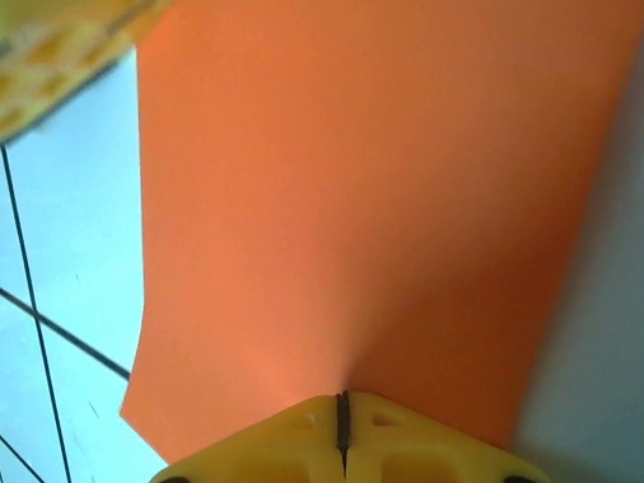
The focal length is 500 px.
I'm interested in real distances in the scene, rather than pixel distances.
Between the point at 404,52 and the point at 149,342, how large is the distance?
0.10 meters

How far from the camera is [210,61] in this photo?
3.73 inches

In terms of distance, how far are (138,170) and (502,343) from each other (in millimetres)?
90

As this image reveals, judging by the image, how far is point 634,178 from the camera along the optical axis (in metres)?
0.06

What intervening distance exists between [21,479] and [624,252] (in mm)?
311

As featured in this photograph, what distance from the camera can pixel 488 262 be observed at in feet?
0.23

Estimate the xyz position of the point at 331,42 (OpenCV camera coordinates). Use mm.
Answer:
(1, -31, 77)

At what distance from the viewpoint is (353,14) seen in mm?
74

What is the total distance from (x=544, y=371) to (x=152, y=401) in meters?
0.11

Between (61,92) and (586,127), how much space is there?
0.09 meters

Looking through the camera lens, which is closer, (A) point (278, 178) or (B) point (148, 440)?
(A) point (278, 178)

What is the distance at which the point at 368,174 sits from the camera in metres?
0.08

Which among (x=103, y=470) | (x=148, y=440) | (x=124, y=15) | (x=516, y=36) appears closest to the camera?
(x=516, y=36)

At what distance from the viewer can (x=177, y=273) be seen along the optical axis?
0.12 metres

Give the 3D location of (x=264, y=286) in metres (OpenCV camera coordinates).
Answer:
(-0.012, 0.009, 0.102)

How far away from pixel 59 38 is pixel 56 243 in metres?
0.10

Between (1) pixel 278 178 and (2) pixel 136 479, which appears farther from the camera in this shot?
(2) pixel 136 479

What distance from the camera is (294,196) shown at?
0.296ft

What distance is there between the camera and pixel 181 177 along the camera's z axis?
0.360 ft

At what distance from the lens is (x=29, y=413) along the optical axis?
227mm

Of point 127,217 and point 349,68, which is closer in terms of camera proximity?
point 349,68

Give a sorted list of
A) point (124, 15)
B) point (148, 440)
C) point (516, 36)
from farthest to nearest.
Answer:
point (148, 440) → point (124, 15) → point (516, 36)

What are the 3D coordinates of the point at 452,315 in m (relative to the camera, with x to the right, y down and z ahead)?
(0.020, 0.011, 0.076)
